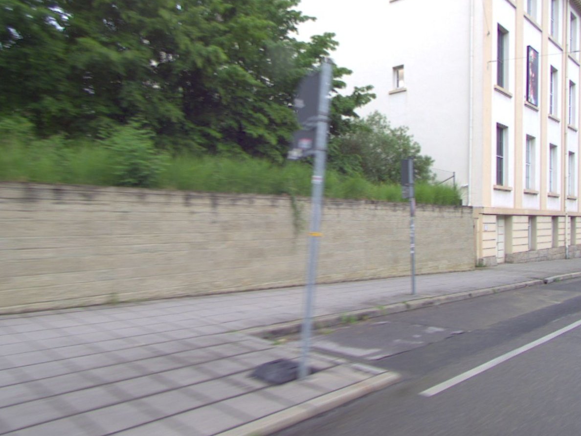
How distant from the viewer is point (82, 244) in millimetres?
8213

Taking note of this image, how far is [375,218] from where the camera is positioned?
15.2m

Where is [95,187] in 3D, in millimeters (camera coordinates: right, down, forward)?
(-3486, -526, 8461)

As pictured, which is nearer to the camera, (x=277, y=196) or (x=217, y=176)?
(x=217, y=176)

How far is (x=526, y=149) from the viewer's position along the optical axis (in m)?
27.7

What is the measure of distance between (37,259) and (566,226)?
33.5m

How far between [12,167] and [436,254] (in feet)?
47.5

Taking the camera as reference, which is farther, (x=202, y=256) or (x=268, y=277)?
(x=268, y=277)

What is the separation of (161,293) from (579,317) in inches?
316

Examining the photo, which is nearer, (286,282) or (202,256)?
(202,256)

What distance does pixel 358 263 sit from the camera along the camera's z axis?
1446 cm

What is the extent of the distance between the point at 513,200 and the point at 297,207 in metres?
17.8

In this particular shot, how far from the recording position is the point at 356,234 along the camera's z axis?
14420mm

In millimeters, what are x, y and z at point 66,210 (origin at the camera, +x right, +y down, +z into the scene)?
(-3816, -129, 8048)

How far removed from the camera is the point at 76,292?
26.5ft

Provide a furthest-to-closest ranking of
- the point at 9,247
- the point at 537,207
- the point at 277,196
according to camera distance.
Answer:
1. the point at 537,207
2. the point at 277,196
3. the point at 9,247

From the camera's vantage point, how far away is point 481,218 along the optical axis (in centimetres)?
2308

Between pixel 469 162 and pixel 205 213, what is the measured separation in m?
17.0

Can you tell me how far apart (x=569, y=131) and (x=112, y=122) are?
1252 inches

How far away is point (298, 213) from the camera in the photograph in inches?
488

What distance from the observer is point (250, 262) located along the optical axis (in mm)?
11168

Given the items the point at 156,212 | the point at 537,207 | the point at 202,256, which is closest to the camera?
the point at 156,212

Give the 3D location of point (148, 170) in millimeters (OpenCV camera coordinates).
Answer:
(-2755, -878, 9245)
